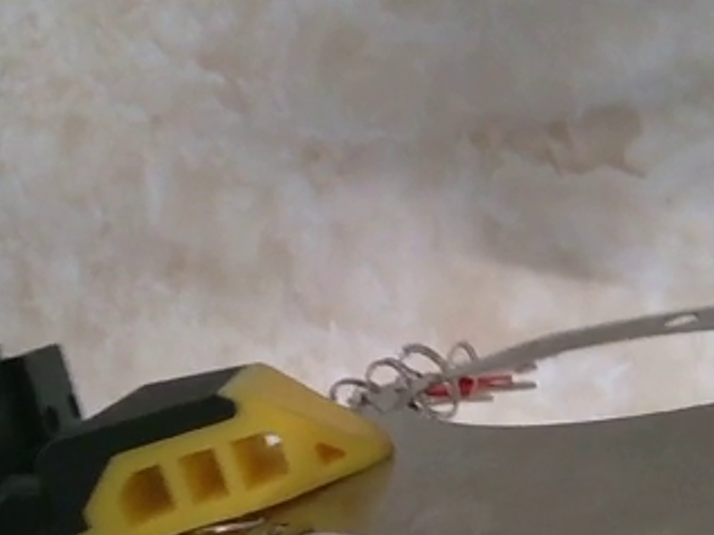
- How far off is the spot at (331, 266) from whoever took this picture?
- approx. 430mm
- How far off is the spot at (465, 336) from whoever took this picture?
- approx. 383mm
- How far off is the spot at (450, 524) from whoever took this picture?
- approx. 145mm
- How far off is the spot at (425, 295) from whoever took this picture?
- approx. 396mm
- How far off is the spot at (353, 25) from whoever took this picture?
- approx. 420mm
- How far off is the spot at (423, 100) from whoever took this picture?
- approx. 396mm
